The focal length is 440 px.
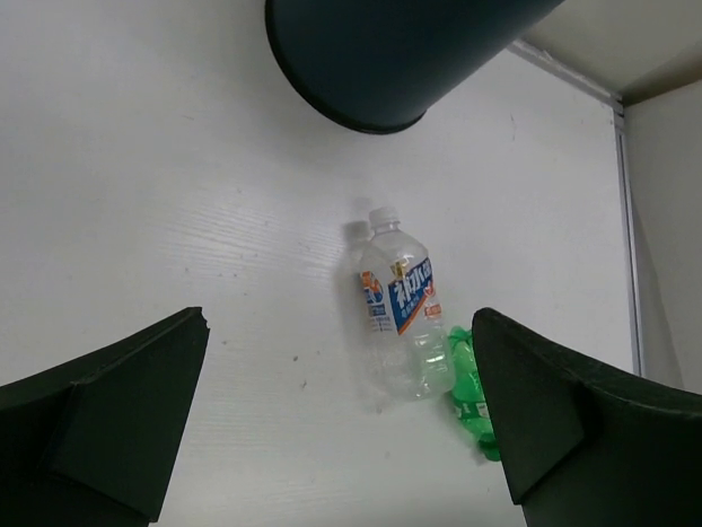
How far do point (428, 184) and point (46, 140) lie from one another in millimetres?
394

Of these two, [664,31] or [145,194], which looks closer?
[145,194]

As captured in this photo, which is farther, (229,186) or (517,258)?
(517,258)

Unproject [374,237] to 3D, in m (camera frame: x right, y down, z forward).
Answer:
(0.024, -0.027, 0.461)

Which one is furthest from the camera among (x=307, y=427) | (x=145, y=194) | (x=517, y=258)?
(x=517, y=258)

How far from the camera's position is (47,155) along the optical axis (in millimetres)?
362

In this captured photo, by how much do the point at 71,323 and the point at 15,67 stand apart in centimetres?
21.6

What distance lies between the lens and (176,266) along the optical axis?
393 millimetres

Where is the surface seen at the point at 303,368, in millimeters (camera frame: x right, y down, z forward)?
(-47, 103, 431)

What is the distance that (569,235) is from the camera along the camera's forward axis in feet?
2.19

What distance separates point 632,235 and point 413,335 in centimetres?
55.6

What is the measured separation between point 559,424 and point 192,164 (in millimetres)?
401

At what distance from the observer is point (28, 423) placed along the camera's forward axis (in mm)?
69

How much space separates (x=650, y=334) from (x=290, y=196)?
65.9 centimetres

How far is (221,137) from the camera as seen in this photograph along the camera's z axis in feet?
1.43

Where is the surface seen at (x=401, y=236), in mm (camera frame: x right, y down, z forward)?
(51, -28, 453)

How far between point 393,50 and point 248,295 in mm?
259

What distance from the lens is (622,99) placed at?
0.85 metres

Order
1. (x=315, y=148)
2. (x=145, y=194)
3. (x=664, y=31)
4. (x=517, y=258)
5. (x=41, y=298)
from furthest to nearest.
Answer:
(x=664, y=31)
(x=517, y=258)
(x=315, y=148)
(x=145, y=194)
(x=41, y=298)

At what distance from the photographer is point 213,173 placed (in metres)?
0.42

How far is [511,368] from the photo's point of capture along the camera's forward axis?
113 millimetres

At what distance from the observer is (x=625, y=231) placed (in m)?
0.75
